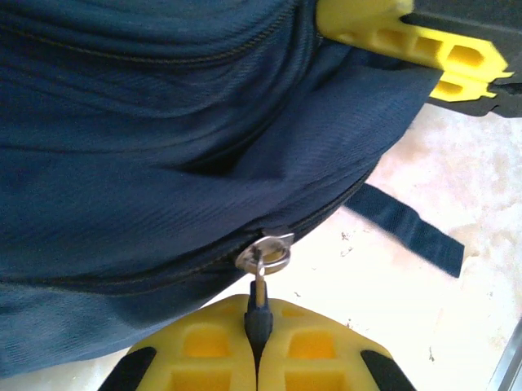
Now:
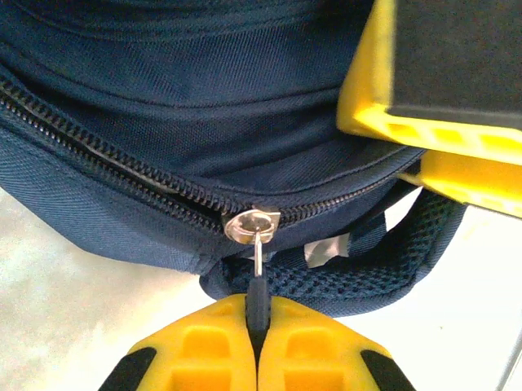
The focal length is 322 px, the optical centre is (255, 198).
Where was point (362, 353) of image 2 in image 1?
on the gripper
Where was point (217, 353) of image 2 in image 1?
on the gripper
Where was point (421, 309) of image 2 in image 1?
[413, 342]
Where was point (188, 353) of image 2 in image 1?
on the gripper
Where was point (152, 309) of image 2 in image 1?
hidden
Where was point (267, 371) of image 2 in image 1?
on the gripper
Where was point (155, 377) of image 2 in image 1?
on the gripper
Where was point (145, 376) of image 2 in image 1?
on the gripper
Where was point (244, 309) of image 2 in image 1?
on the gripper
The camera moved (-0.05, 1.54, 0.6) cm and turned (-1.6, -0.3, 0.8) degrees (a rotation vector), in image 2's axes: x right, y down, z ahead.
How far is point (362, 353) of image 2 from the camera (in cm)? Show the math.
Same point in image 1: it moves with the camera, so can't triangulate
Depth by eye ≈ 6.2 cm
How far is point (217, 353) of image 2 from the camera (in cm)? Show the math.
Same point in image 1: it moves with the camera, so can't triangulate
Depth by eye ≈ 6.7 cm
